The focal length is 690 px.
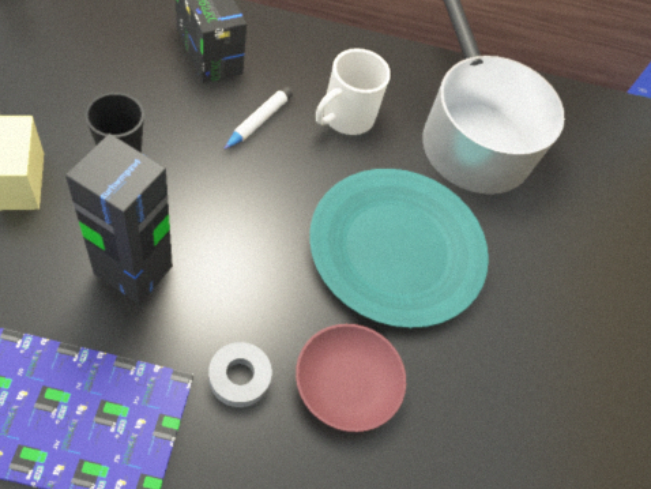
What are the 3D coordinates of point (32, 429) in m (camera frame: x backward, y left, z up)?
(-0.706, 0.307, -0.194)

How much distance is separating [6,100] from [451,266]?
63.7 cm

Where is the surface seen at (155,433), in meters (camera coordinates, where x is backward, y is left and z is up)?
(-0.724, 0.181, -0.202)

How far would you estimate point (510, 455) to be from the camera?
0.79 m

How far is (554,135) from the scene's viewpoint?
0.93 m

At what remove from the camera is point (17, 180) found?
2.594 feet

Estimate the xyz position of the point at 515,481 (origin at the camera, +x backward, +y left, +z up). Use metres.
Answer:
(-0.773, -0.212, -0.265)

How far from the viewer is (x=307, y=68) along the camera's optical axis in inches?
40.82

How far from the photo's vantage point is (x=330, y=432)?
0.77m

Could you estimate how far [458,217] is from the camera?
3.041 ft

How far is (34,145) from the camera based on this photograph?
0.83 m

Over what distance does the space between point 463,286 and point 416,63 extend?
15.50 inches

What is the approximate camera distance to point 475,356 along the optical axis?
33.18 inches

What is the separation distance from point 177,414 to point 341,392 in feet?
0.61

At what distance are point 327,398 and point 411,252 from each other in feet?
0.75

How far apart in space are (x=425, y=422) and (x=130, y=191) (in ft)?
1.38

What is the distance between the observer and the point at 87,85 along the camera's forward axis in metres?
0.96

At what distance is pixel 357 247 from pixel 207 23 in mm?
359
